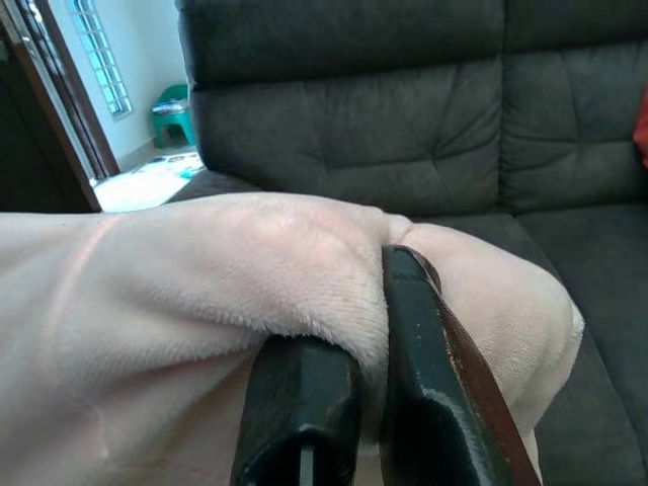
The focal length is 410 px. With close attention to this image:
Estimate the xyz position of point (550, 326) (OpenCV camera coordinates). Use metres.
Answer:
(0.049, 0.020, 0.087)

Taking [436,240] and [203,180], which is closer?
[436,240]

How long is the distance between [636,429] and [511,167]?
1.763ft

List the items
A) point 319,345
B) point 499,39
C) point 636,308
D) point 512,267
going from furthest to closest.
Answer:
point 499,39 → point 636,308 → point 512,267 → point 319,345

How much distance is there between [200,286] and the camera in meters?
0.068

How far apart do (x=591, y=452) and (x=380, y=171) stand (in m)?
0.585

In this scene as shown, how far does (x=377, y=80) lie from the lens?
0.852 m

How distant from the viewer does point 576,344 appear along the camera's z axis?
9.6 centimetres

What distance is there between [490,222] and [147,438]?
841 millimetres

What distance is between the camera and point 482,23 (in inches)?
31.95

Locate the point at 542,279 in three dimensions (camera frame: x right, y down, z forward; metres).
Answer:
(0.053, 0.012, 0.098)

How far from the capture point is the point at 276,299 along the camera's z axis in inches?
2.41

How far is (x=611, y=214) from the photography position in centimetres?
79.6

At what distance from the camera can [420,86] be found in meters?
0.844

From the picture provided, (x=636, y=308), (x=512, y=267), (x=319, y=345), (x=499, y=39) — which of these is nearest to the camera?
(x=319, y=345)

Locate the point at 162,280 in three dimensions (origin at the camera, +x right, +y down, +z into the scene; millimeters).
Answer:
(-28, 9, 73)

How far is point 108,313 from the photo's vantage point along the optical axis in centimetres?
7.7

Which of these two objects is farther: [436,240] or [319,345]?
[436,240]

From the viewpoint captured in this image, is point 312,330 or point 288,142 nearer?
point 312,330

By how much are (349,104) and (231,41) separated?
277mm

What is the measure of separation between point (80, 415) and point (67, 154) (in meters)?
1.451

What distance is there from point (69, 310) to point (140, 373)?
0.022 m

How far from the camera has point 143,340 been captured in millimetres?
72
